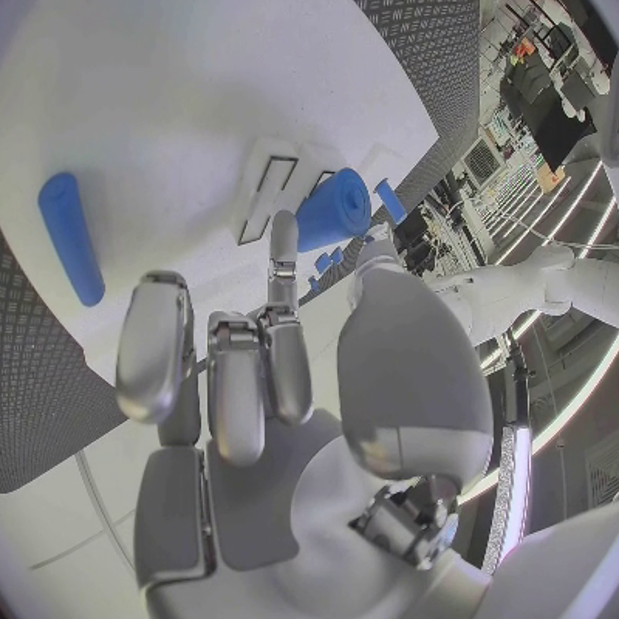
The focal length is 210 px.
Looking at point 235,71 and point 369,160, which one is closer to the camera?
point 235,71

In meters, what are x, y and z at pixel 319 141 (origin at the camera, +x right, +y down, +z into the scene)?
(0.006, -0.080, 0.107)

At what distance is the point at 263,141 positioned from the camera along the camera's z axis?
0.278ft

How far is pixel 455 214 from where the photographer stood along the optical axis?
597mm

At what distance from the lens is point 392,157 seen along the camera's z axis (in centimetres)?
18.2

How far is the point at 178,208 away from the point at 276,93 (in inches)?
2.41

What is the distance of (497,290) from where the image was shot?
0.275 m

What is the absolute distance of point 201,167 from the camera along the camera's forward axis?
7.5 cm

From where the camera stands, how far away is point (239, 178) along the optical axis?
95 millimetres

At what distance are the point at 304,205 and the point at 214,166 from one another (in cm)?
5.9

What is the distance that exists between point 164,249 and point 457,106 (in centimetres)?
34.0

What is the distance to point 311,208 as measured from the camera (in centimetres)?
11.9

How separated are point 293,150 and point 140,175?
71mm

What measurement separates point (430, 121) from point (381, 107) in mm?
121

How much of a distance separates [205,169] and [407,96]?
0.496ft

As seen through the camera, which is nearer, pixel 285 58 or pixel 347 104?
pixel 285 58

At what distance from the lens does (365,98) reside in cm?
9.7

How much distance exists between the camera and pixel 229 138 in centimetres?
7.3

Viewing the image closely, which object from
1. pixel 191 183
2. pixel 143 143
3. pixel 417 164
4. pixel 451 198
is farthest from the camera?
pixel 451 198

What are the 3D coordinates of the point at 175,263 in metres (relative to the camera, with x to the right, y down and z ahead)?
(-0.082, -0.021, 0.111)

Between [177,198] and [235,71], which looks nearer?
[235,71]

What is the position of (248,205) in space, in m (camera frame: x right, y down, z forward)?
(-0.032, -0.043, 0.100)

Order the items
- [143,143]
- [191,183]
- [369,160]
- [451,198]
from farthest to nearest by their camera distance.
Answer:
[451,198]
[369,160]
[191,183]
[143,143]
